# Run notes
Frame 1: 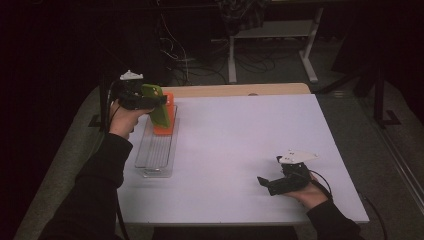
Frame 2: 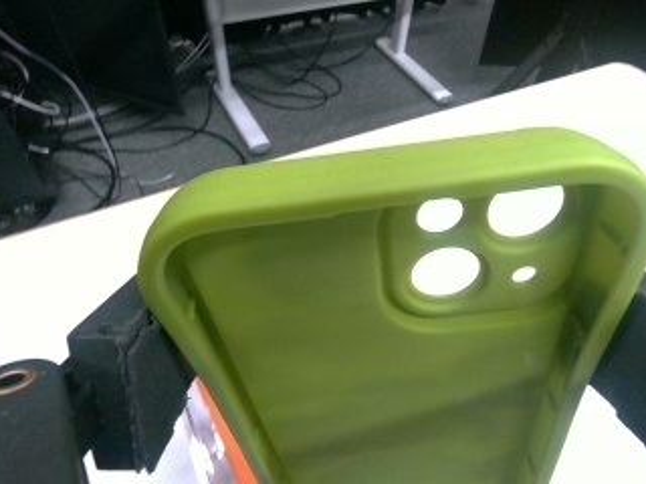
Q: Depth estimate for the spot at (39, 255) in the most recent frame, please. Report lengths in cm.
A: 34.5 cm.
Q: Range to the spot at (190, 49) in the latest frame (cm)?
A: 180.0 cm.
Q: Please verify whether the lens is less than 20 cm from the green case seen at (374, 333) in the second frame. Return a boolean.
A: True
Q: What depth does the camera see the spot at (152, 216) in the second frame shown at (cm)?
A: 37.3 cm.
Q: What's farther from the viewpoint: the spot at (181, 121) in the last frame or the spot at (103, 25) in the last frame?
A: The spot at (181, 121) in the last frame.
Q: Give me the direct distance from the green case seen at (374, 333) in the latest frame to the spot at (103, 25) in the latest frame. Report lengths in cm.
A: 143.9 cm.
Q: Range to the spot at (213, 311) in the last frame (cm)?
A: 7.8 cm.
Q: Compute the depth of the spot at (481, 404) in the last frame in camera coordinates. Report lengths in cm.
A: 9.4 cm.
